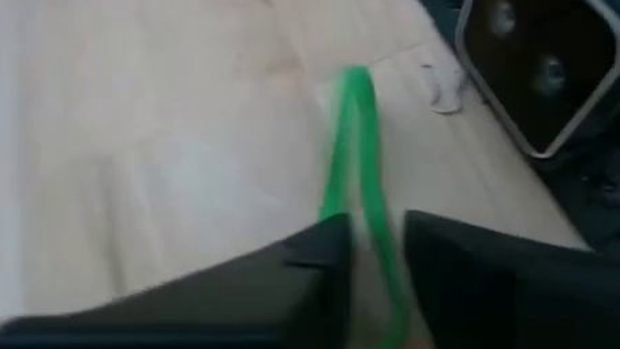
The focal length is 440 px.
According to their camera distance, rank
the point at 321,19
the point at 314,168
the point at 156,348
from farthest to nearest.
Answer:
1. the point at 321,19
2. the point at 314,168
3. the point at 156,348

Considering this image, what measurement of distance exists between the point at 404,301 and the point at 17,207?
119mm

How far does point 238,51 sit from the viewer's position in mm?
149

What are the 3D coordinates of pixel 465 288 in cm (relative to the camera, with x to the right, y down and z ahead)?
(2.6, 1.9, 7.4)

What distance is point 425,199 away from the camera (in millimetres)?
112

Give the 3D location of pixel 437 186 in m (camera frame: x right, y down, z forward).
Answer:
(0.033, 0.003, 0.112)

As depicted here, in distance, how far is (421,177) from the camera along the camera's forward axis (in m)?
0.114

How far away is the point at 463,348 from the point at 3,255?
5.08 inches

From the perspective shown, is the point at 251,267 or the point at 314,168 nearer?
the point at 251,267

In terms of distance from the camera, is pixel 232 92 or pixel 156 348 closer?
pixel 156 348

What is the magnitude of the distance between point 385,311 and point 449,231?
2.8cm

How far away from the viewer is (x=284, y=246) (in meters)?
0.087

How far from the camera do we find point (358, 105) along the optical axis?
0.128 m

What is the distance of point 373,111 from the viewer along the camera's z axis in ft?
0.413

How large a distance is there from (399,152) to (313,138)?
0.026 metres

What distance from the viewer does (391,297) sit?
10.3 cm

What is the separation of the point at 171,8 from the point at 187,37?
1.5cm

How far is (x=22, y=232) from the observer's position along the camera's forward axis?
0.136 m

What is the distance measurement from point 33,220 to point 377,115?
0.108 meters

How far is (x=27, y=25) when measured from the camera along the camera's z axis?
0.552 ft

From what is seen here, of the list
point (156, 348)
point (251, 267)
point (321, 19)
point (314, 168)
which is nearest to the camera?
point (156, 348)

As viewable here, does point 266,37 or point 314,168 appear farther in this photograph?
point 266,37

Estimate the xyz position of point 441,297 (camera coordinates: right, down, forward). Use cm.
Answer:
(2.6, 2.4, 8.5)
